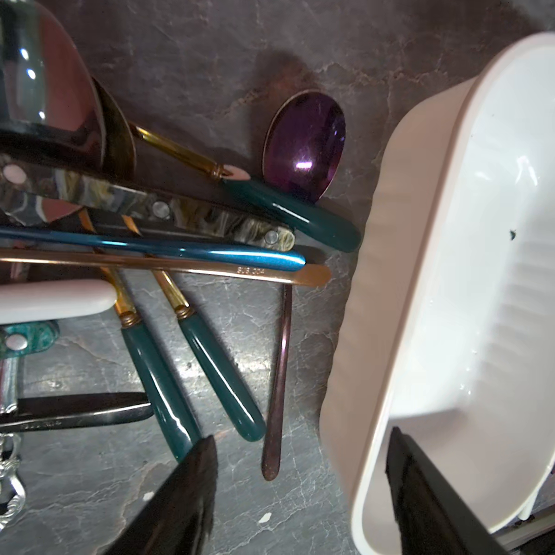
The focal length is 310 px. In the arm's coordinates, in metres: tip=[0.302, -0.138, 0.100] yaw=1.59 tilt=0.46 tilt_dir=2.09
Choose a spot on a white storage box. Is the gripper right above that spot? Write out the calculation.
White storage box: pixel (515, 197)
Spot straight below the gripper: (242, 335)
Gap right in the image ~ 0.199 m
Gap up in the image ~ 0.066 m
Image right, in the arm's axes = (cos(yaw), sin(yaw)) = (cos(1.59), sin(1.59)) = (-0.019, 1.000)
Image up, in the arm's axes = (-sin(yaw), cos(yaw)) = (-1.000, -0.019)
Move = gap right * image right + gap up * image up = 0.199 * (-0.019, 1.000) + 0.066 * (-1.000, -0.019) = (-0.070, 0.198) m
Goal = tip + move = (0.302, -0.138) + (-0.070, 0.198) = (0.232, 0.060) m
Length of the move = sqrt((-0.070)**2 + 0.198**2) = 0.210 m
Lined up (within 0.02 m)? 0.210 >= 0.02, so no
